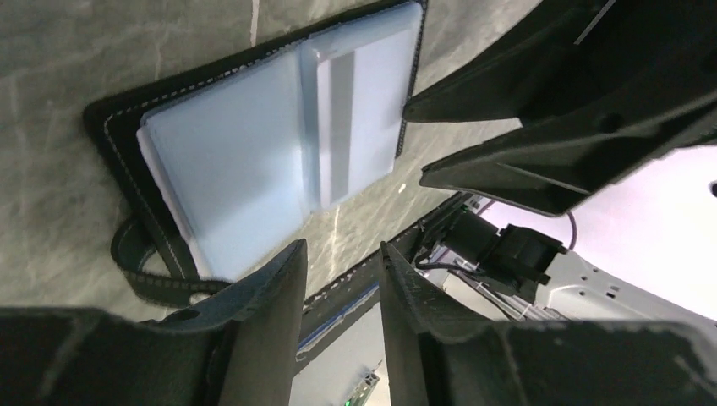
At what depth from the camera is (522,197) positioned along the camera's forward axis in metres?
0.195

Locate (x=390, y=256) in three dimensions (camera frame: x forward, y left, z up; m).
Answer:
(0.121, -0.011, -0.017)

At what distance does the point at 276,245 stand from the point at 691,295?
750 mm

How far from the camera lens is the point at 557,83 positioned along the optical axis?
19.0 cm

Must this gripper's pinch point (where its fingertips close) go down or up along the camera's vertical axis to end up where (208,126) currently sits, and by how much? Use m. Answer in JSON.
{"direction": "up", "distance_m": 0.043}

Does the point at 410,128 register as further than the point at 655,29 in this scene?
Yes

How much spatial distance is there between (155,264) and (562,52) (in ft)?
0.676

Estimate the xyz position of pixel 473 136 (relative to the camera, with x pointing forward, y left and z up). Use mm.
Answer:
(399, -127, 75)

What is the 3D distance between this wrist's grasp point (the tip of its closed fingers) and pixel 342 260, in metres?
0.157

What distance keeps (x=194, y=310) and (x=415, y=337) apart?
4.8 centimetres

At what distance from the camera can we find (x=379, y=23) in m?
0.152

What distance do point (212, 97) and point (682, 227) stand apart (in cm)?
74.6

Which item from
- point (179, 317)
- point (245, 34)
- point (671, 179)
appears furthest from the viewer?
point (671, 179)

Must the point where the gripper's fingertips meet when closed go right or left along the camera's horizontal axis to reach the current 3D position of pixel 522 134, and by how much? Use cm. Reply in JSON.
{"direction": "right", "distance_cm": 7.9}

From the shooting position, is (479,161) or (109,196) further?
(479,161)

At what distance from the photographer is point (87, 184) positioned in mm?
108

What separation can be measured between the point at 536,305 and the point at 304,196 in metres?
0.377

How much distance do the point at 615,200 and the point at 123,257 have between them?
29.02 inches

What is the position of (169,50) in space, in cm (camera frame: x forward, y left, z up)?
(10.5, 5.4, 4.5)

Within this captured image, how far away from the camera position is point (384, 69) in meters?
0.170

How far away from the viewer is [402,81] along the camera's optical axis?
0.614 ft

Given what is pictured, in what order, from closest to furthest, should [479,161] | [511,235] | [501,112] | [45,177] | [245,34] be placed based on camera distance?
[45,177] → [245,34] → [479,161] → [501,112] → [511,235]

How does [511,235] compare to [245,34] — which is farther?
[511,235]

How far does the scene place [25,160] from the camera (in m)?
0.092

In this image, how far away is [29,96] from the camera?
0.086 m

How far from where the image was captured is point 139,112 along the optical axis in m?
0.104

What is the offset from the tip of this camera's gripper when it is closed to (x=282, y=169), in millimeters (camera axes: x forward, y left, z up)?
(10, 27, 33)
